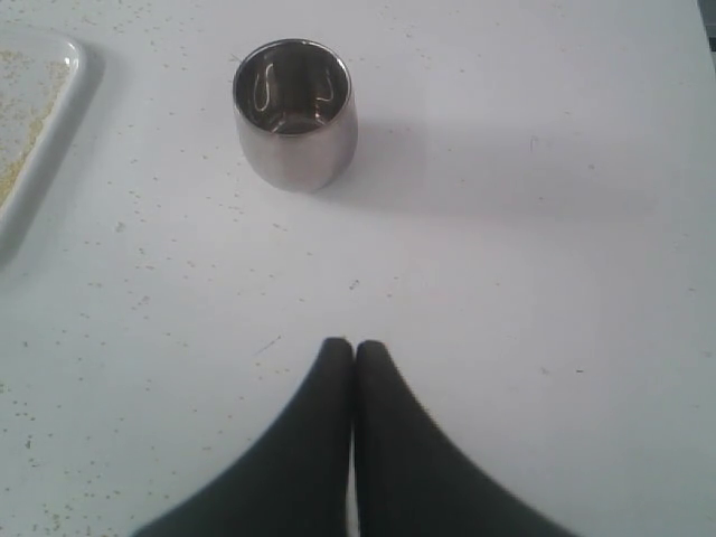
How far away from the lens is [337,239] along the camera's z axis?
35.7 cm

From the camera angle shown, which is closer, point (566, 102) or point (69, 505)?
point (69, 505)

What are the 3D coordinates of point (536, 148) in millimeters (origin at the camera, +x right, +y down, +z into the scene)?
(124, -68, 382)

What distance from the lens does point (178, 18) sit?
0.435 metres

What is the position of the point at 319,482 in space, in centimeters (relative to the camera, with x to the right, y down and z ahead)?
(-0.5, 2.9, 6.8)

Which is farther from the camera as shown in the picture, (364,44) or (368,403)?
(364,44)

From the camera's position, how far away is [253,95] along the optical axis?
1.077 ft

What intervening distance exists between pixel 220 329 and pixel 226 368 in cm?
2.4

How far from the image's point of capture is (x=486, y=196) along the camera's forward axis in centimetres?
36.8

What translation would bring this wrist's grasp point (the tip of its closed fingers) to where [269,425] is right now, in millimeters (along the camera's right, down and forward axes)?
(-49, 69, 191)

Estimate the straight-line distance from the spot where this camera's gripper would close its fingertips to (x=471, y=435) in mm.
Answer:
211

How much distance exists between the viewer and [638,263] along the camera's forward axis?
0.347 m

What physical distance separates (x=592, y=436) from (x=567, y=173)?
168mm

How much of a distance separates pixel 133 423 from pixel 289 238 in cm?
14.0

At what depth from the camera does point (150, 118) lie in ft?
1.304

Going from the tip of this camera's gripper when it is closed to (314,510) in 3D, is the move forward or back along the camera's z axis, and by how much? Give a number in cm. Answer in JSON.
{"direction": "back", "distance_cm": 5.9}

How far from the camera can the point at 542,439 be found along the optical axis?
307 millimetres

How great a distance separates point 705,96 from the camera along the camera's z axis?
0.397 metres

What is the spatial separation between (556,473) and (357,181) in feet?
0.694

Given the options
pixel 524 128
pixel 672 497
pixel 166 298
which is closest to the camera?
pixel 672 497

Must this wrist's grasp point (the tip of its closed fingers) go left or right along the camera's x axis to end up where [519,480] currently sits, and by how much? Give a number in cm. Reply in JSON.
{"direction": "right", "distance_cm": 8.8}

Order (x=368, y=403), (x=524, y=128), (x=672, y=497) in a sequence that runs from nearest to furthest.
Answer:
(x=368, y=403)
(x=672, y=497)
(x=524, y=128)

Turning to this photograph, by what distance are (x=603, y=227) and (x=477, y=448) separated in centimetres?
16.2

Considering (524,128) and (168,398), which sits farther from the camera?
(524,128)

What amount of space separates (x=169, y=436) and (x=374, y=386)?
254 millimetres

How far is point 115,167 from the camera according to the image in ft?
1.252

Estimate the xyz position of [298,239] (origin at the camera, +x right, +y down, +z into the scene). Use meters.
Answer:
(-0.038, -0.004, 0.357)
